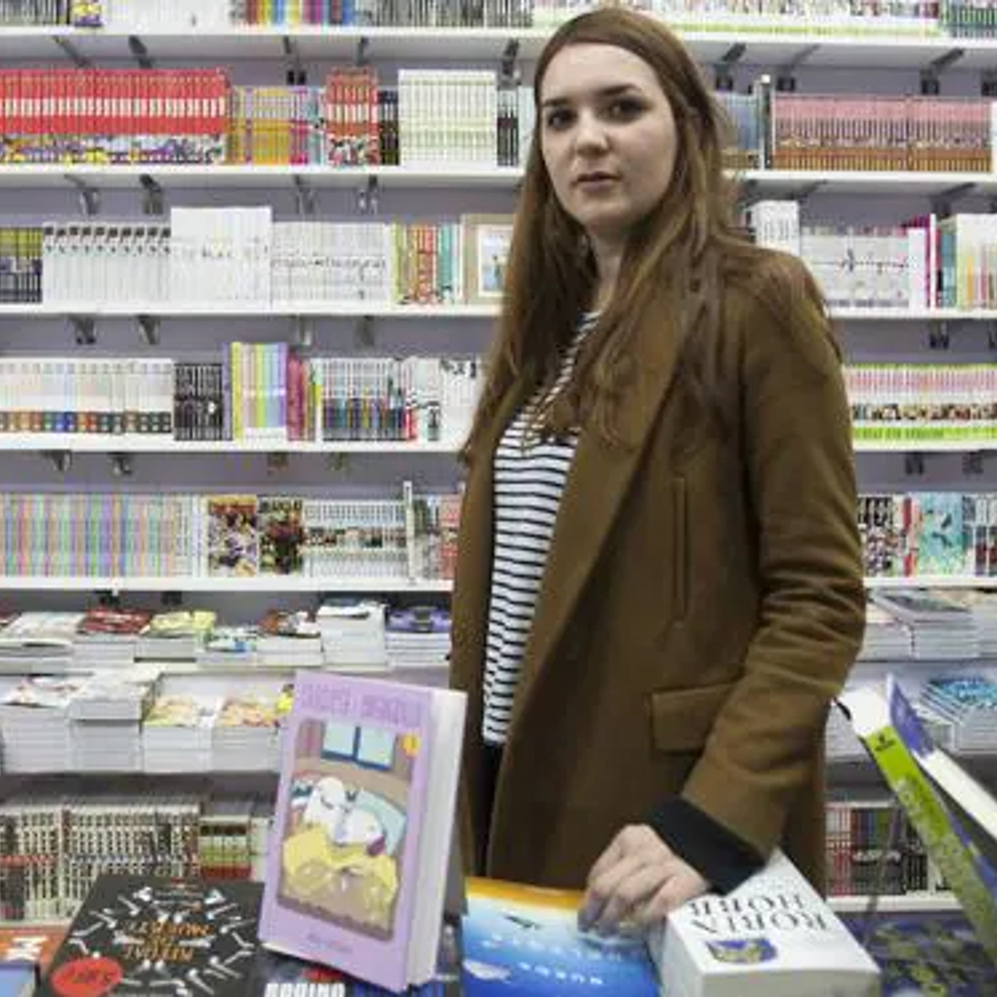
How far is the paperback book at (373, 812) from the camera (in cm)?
86.5
